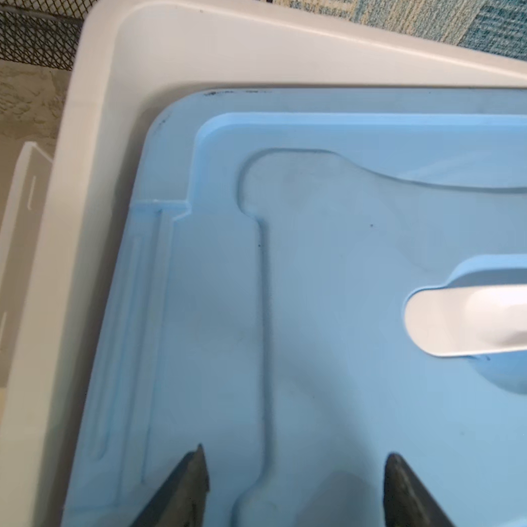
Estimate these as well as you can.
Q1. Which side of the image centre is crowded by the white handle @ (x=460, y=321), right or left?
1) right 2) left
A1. 1

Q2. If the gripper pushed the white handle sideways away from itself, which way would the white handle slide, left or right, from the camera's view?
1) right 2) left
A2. 1

